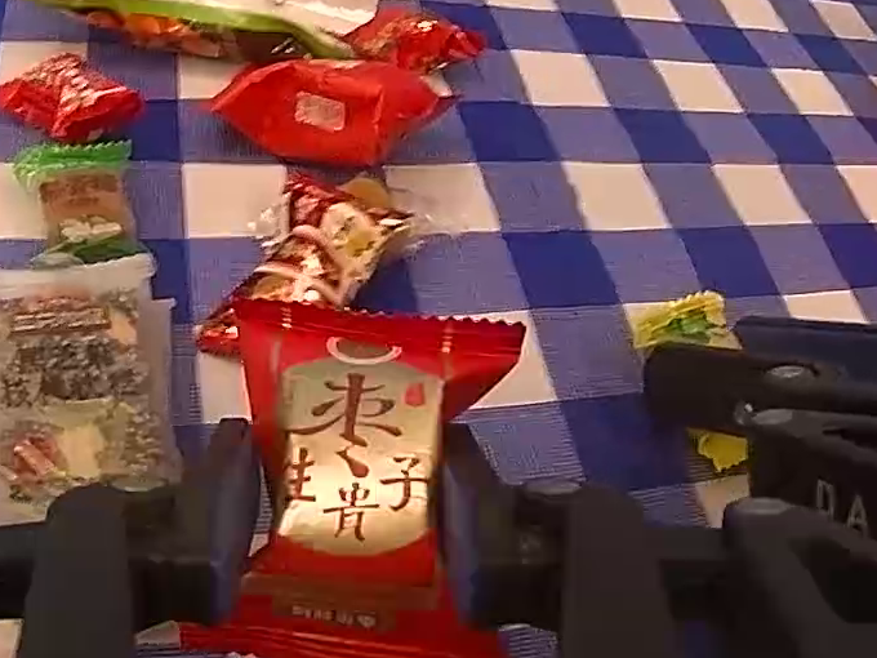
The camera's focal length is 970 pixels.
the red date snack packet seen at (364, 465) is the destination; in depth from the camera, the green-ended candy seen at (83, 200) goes closer
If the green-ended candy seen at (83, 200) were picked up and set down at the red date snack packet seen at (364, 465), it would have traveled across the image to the right.
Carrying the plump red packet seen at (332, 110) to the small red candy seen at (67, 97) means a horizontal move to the left in the frame.
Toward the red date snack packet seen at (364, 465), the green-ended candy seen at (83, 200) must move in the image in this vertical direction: down.
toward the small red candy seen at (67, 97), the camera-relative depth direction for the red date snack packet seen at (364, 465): farther
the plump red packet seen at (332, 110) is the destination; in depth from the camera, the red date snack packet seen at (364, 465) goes farther
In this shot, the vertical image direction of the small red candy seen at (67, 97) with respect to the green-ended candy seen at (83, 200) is up.
